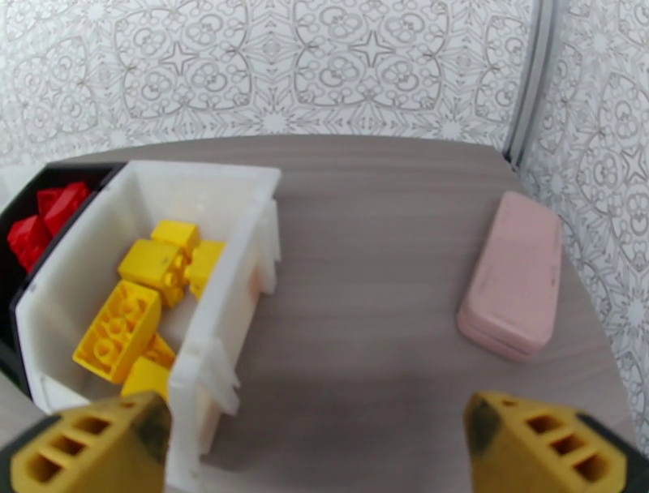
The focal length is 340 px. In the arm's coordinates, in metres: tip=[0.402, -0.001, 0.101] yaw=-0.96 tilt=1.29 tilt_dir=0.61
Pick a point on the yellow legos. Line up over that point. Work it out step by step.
Yellow legos: at (118, 328)
Spot straight below the gripper: (327, 467)
Gap right in the picture ~ -0.123 m
Gap up in the picture ~ 0.062 m
Picture right, in the arm's axes = (cos(yaw), sin(yaw)) = (cos(-0.96), sin(-0.96)) = (0.574, -0.819)
Picture up, in the arm's axes = (-sin(yaw), cos(yaw)) = (0.819, 0.574)
Move = gap right * picture right + gap up * picture up = -0.123 * (0.574, -0.819) + 0.062 * (0.819, 0.574) = (-0.020, 0.136) m
New position = tip + move = (0.402, -0.001) + (-0.020, 0.136) = (0.382, 0.135) m
Distance to move = sqrt((-0.020)**2 + 0.136**2) = 0.137 m
Already lined up (within 0.02 m)? 0.137 >= 0.02, so no
